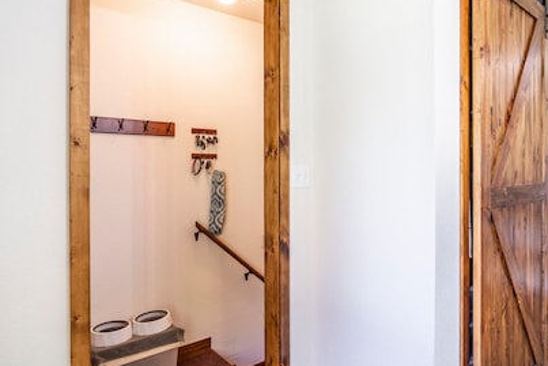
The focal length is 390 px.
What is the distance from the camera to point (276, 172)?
2030mm

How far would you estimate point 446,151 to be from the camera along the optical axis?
5.11 feet

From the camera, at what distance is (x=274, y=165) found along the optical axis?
6.71ft

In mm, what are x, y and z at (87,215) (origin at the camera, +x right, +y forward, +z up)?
(-656, 1544, -113)

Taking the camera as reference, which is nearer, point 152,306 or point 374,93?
point 374,93

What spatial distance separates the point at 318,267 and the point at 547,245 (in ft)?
4.63

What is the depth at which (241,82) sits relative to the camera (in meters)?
3.19

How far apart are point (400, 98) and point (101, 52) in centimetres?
199

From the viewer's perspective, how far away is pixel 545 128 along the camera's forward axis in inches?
83.8

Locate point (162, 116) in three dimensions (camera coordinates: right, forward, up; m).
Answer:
(-0.76, 2.88, 0.48)

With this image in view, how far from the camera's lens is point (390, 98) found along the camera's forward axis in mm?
1672

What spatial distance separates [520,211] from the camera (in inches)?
74.8

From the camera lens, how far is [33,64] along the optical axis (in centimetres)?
144

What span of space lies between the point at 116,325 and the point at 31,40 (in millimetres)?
1775

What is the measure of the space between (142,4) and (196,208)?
147cm

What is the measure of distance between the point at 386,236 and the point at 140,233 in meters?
1.78

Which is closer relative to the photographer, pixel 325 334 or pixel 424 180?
pixel 424 180

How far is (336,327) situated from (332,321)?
0.04m

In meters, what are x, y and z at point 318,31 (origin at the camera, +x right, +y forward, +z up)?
(0.25, 2.05, 0.82)

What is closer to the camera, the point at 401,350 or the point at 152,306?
the point at 401,350

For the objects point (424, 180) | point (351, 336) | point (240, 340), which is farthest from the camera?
point (240, 340)

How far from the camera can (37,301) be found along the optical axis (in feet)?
4.85

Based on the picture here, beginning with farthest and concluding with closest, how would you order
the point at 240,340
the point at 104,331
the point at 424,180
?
the point at 240,340 → the point at 104,331 → the point at 424,180
